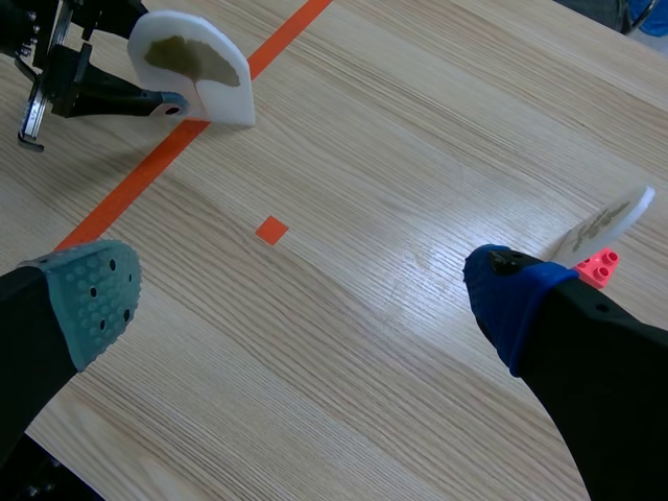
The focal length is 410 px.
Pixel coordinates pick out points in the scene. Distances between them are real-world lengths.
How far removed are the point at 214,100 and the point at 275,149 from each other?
6.2 centimetres

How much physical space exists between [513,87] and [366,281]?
25.0cm

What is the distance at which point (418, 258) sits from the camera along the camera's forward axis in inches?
12.96

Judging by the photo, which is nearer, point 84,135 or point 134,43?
point 134,43

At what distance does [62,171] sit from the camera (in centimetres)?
33.4

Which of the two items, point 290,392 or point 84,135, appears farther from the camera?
point 84,135

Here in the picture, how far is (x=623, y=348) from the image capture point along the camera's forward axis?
64 mm

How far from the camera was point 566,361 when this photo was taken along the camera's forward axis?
0.252 feet

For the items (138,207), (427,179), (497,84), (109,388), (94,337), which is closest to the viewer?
(94,337)

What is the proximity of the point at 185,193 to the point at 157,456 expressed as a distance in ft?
0.641

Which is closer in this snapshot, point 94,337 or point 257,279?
point 94,337

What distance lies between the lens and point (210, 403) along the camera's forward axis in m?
0.281

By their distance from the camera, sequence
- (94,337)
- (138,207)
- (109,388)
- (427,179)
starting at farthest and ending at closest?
(427,179), (138,207), (109,388), (94,337)

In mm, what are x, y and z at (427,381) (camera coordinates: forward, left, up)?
(296, -63, -97)

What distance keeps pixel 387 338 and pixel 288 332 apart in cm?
7.4

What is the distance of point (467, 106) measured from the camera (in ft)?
1.266

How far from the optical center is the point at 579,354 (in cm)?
7.3

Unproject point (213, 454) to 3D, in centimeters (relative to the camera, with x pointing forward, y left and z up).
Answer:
(27.0, 8.5, -13.8)

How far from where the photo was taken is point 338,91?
1.253 ft

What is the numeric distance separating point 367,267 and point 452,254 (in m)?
0.071

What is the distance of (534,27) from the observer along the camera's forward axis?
1.407 ft

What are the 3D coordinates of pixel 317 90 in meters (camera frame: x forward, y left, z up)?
(0.381, 0.021, 0.148)

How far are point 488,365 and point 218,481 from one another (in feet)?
0.672
